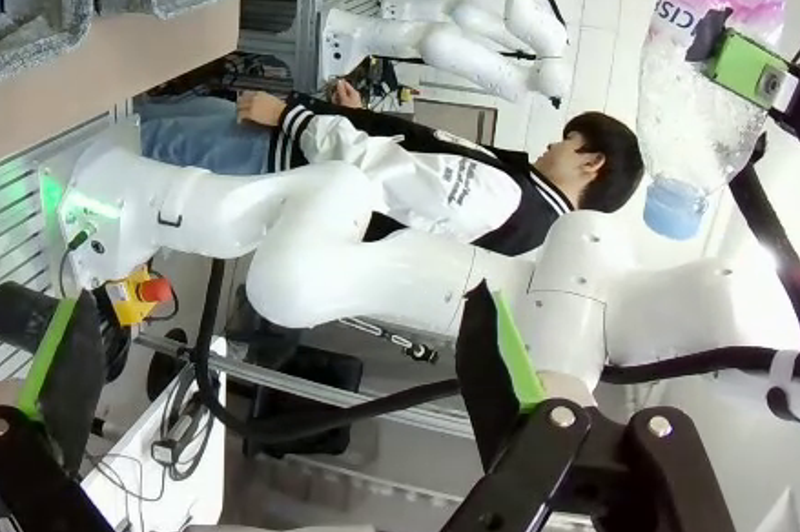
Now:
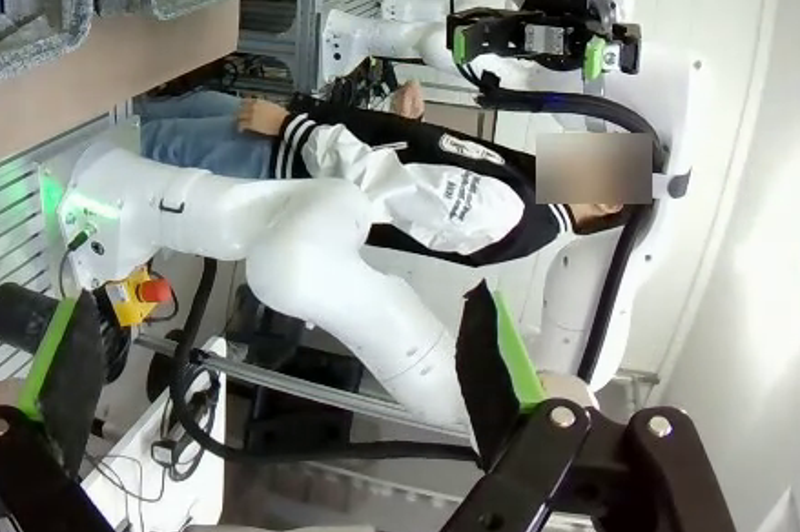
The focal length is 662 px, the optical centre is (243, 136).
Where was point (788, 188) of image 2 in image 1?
[787, 188]
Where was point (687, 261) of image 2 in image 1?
[687, 261]
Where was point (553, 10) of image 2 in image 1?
moved
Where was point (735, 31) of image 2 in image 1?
hidden
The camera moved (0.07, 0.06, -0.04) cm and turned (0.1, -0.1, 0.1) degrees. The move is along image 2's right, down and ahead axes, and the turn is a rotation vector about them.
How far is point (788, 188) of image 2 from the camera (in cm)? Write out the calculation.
Match in image 1: (787, 188)
Lens distortion: too large to triangulate
Estimated depth ~ 227.8 cm
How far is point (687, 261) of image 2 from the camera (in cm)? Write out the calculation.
Match in image 1: (687, 261)
Lens distortion: too large to triangulate
Estimated depth ~ 312.9 cm
